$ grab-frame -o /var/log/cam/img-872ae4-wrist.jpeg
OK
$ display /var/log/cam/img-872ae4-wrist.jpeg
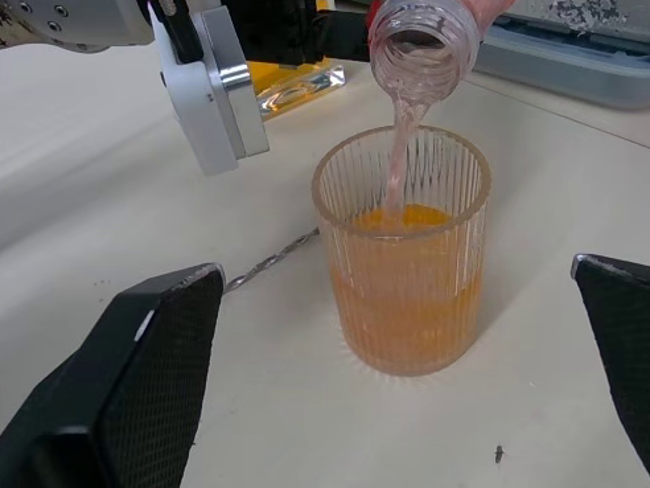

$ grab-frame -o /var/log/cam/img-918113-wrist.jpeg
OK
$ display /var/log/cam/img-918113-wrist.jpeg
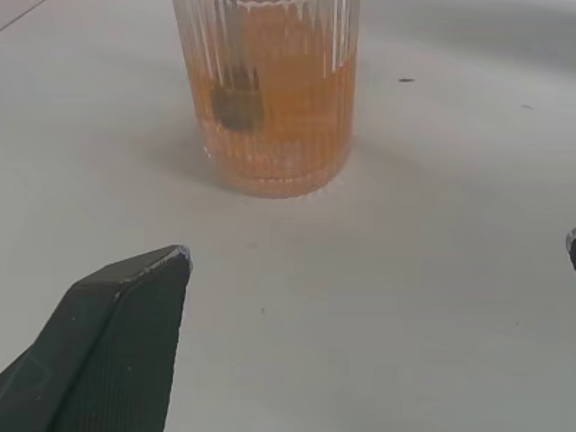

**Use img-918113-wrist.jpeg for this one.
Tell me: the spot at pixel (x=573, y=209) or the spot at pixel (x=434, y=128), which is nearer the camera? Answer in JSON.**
{"estimate": "spot at pixel (x=573, y=209)"}

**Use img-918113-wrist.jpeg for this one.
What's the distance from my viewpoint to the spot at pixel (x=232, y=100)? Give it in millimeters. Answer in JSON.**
{"estimate_mm": 203}

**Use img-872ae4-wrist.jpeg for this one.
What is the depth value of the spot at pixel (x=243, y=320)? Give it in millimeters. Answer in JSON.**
{"estimate_mm": 277}

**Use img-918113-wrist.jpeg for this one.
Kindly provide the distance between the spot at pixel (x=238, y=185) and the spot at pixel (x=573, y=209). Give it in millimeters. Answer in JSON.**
{"estimate_mm": 141}

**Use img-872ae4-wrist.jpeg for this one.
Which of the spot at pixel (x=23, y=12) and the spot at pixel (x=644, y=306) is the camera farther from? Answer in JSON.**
{"estimate": "spot at pixel (x=23, y=12)"}

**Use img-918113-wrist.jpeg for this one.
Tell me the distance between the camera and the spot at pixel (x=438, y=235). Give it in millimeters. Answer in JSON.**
{"estimate_mm": 225}

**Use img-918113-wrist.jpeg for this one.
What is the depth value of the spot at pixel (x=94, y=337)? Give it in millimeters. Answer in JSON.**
{"estimate_mm": 67}

